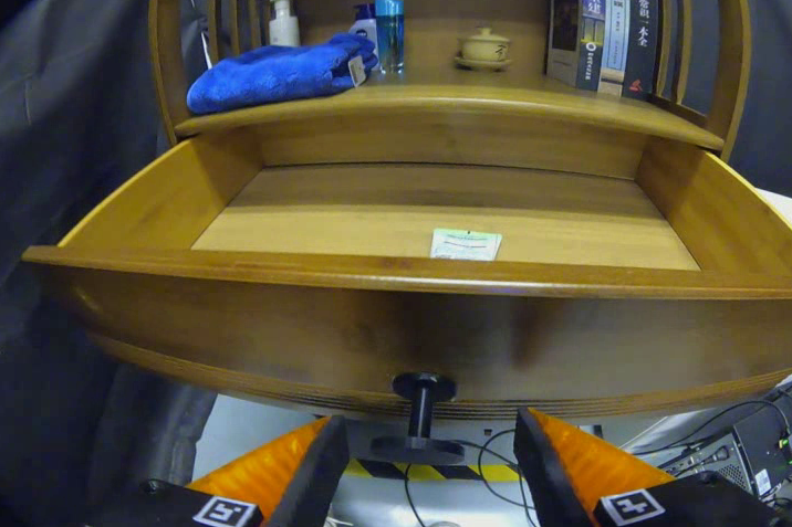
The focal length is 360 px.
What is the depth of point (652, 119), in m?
0.26
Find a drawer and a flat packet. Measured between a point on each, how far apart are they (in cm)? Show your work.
Drawer: pixel (444, 283), depth ≈ 11.0 cm
Flat packet: pixel (466, 244), depth ≈ 28.5 cm
Gap in the image plane ≈ 4.2 cm
Depth gap = 28.5 - 11.0 = 17.5 cm
Distance = sqrt(gap in the image plane^2 + depth gap^2) = sqrt(4.2^2 + 17.5^2) = 18.0 cm
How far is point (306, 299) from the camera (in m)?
0.12
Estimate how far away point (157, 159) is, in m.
0.23
